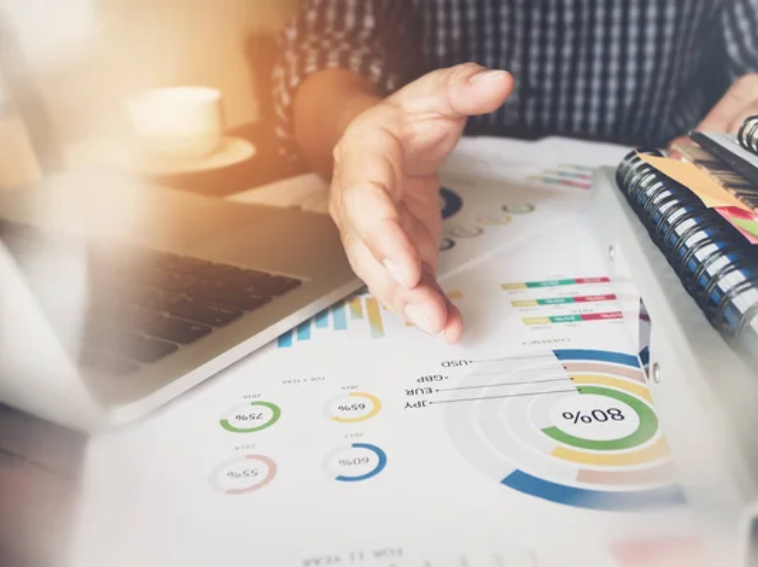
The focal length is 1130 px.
[request] Compute the real length of the white saucer at (189, 165). Give it in inches.
[reply] 5.2
[request] Compute the real length of the yellow sticky note at (694, 181). Give it in inches.
[reply] 3.2
[request] Am I right that the white coffee cup at (177, 121) is wider than 6 in?
[reply] Nope
[request] I need the actual distance from the yellow sticky note at (694, 181) to the white saucer at (189, 165), not the on-screen one. Give it in inches.
[reply] 21.6
